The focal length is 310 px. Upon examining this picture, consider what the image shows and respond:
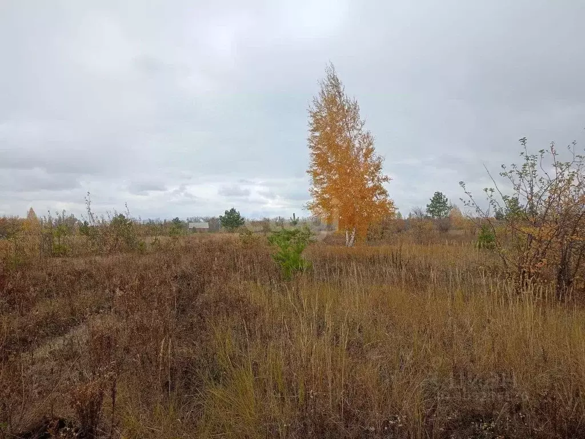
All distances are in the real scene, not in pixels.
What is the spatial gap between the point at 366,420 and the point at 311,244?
11.0 m

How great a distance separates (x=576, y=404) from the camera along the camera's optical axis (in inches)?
85.7

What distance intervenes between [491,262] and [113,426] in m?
7.58

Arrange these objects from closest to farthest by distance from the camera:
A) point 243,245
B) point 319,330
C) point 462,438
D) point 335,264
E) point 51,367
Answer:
point 462,438 → point 51,367 → point 319,330 → point 335,264 → point 243,245

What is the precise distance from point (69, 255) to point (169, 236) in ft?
15.7

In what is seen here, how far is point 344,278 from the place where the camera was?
608 centimetres

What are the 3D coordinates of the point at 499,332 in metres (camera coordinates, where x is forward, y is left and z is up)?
(3.22, -2.15, -1.17)

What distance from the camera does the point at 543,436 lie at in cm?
203

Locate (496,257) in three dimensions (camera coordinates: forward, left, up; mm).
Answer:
(7379, -4862, -904)

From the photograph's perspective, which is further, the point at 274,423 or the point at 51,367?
the point at 51,367

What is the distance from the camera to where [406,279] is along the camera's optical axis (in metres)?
6.35

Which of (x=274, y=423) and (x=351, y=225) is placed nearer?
(x=274, y=423)

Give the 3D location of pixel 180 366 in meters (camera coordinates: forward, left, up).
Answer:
(3.01, 1.08, -1.43)

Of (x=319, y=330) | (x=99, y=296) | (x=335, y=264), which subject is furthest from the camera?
(x=335, y=264)

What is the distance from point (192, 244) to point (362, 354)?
1097 centimetres

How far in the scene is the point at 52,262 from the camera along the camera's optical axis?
8852 millimetres

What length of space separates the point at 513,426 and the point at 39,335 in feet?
16.8

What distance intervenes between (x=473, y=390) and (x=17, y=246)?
12.3 metres

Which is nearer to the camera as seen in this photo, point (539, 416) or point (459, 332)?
point (539, 416)

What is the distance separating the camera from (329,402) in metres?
2.30

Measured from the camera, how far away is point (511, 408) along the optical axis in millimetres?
2309

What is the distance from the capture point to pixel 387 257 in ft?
31.2

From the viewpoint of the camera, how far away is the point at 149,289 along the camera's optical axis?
16.9ft
